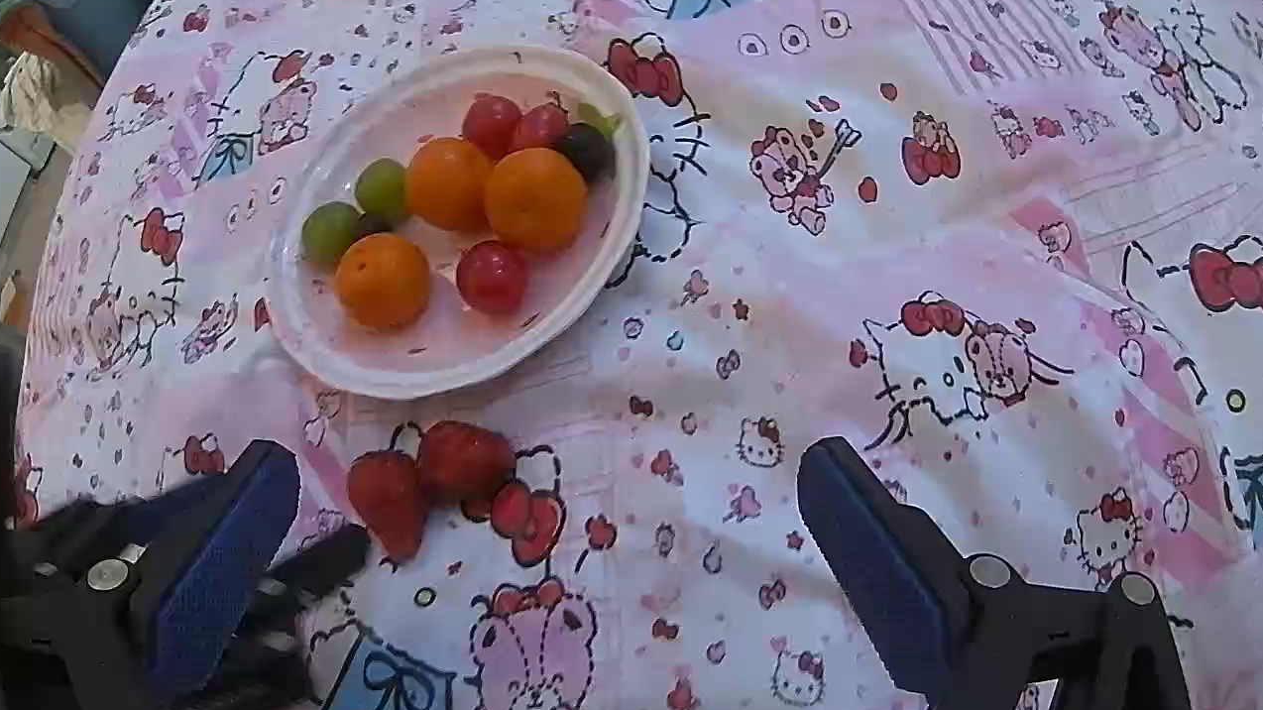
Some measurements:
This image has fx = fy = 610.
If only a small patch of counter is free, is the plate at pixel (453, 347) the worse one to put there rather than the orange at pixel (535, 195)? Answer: Yes.
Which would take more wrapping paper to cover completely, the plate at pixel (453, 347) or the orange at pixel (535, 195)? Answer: The plate.
